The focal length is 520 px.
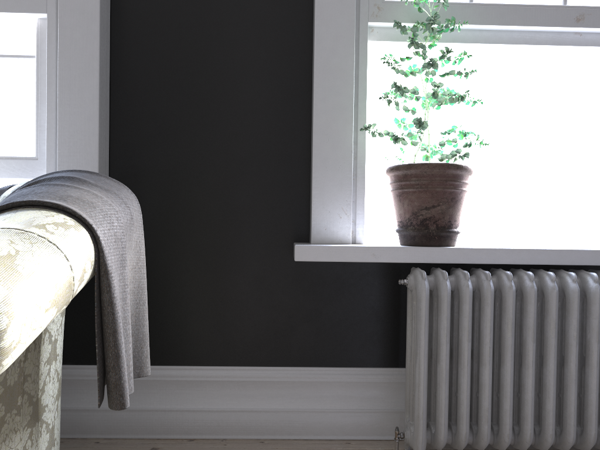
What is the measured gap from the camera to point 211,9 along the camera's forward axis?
2398 mm

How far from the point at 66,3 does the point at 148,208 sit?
944mm

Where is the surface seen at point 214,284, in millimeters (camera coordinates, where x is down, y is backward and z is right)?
(229, -2424, -398)

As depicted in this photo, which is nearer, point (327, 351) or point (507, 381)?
point (507, 381)

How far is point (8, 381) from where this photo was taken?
113 centimetres

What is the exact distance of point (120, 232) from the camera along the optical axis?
47.4 inches

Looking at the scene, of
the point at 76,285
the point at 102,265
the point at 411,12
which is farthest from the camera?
the point at 411,12

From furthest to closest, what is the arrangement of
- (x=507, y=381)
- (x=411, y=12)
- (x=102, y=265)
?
(x=411, y=12), (x=507, y=381), (x=102, y=265)

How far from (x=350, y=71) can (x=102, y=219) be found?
4.89ft

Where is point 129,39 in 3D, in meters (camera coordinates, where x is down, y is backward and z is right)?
(-0.90, -2.39, -0.78)

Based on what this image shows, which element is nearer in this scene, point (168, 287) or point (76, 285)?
point (76, 285)

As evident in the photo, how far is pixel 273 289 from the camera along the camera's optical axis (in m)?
2.43

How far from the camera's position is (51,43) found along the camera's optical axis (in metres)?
2.27

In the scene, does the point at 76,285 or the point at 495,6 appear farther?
the point at 495,6

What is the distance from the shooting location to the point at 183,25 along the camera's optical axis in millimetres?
2397

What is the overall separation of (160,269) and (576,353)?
5.96 feet

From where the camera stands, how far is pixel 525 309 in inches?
82.5

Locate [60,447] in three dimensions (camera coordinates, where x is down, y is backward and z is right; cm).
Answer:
(93, -229, -105)

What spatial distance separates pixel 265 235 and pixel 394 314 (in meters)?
0.71

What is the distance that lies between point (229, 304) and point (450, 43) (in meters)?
1.58

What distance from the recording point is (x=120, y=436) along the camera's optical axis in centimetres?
238

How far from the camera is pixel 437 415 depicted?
209 cm

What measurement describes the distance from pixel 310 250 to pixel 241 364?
69cm
